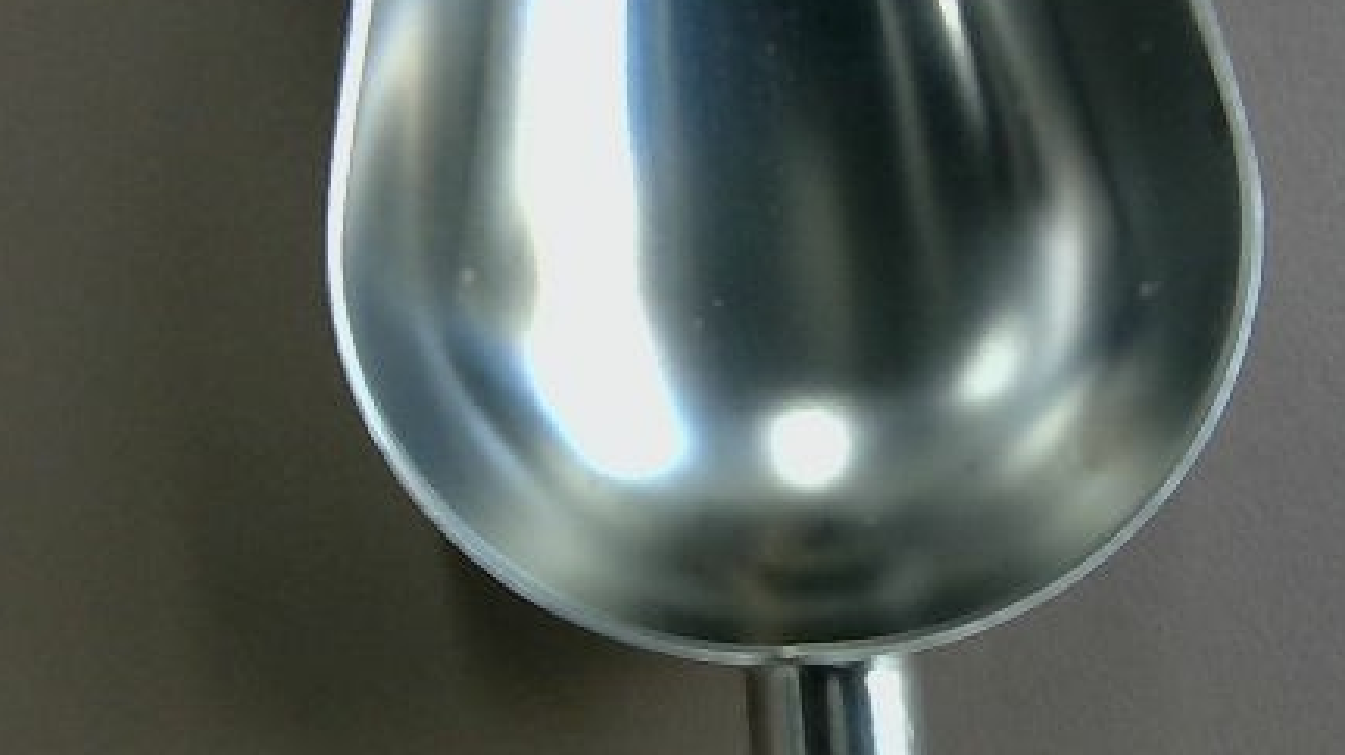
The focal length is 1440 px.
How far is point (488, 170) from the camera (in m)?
0.162
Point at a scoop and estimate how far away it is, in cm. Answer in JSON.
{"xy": [800, 194], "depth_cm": 16.7}
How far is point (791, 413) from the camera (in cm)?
16.2
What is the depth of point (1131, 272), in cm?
15.7
